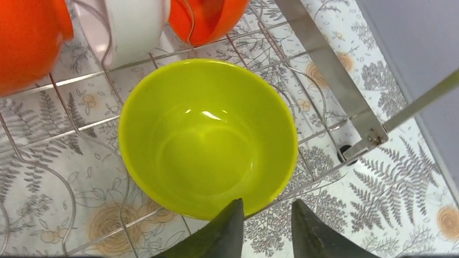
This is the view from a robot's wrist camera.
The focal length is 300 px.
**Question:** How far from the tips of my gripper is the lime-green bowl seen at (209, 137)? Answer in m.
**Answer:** 0.099 m

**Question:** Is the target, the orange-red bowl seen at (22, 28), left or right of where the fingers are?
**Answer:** left

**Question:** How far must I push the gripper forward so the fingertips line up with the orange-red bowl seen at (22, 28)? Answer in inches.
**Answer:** 3.5 in

